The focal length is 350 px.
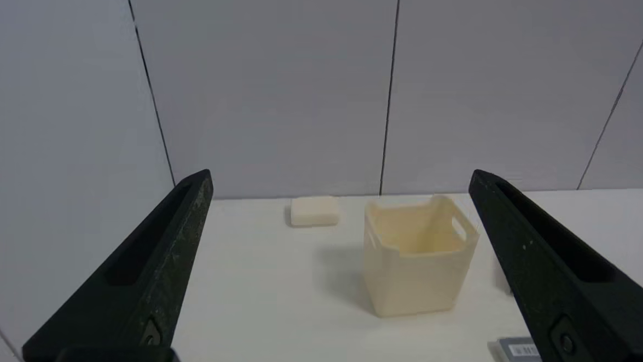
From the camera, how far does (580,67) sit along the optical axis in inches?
23.18

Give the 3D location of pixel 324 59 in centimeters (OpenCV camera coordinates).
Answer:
(0.5, -19.4, 57.2)

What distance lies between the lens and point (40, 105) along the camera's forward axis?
13.66 inches

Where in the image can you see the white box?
(418, 254)

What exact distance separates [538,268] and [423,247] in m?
0.44

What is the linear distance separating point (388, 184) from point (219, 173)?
0.33 metres

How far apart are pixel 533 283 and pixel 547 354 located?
0.052 feet

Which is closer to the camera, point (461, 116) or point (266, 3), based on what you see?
point (266, 3)

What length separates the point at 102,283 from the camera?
7.1 cm

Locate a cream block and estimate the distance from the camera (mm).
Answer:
[314, 210], 612 mm

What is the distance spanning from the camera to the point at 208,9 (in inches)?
20.73

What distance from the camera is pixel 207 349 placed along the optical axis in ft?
1.36

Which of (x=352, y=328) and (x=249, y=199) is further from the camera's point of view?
(x=249, y=199)

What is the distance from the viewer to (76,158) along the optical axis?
39.9cm

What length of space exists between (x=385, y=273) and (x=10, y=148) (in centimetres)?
39.8

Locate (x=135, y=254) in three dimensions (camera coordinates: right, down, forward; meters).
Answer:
(-0.043, 0.017, 0.081)

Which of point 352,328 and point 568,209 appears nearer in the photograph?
point 352,328

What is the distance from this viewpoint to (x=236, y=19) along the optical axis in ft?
1.76

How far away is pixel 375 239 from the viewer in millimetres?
419
